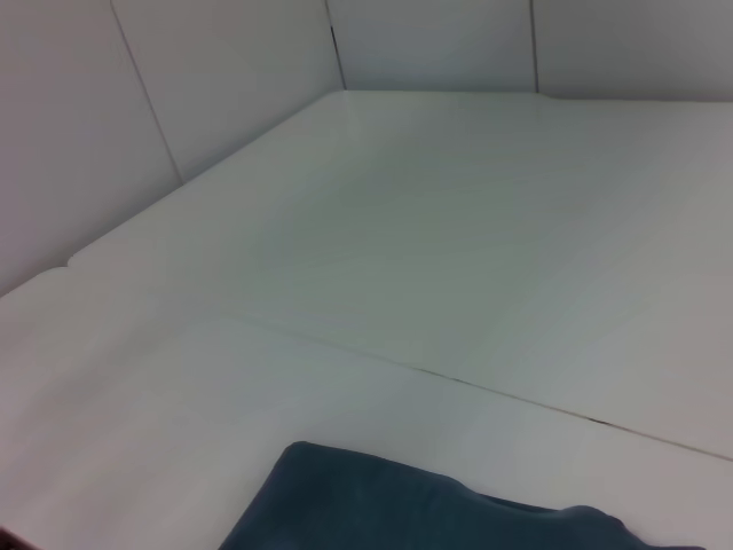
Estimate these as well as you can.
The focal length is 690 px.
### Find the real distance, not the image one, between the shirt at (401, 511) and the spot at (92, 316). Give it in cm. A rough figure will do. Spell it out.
Forty-seven centimetres

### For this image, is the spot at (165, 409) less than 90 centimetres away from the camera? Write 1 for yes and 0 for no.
1

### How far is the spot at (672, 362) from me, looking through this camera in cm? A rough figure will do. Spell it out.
Fifty-two centimetres

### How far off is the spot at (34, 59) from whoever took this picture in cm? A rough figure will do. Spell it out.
Eighty-two centimetres

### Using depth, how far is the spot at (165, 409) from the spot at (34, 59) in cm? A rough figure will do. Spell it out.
Forty-eight centimetres

